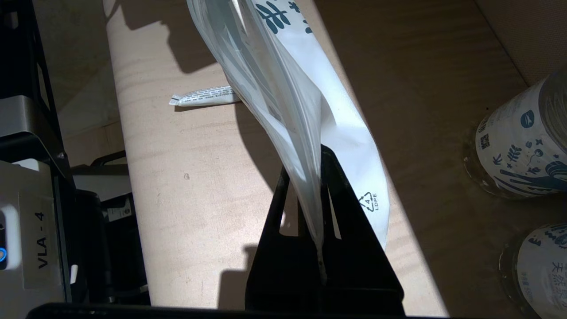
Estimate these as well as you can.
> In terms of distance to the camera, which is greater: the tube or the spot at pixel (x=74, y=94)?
Between the tube and the spot at pixel (x=74, y=94), the object deeper in the scene is the spot at pixel (x=74, y=94).
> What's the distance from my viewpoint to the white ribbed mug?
I don't see any white ribbed mug in this image.
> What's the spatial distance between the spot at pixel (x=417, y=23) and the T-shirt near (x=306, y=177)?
I'd need a view that shows the T-shirt, and this one doesn't.
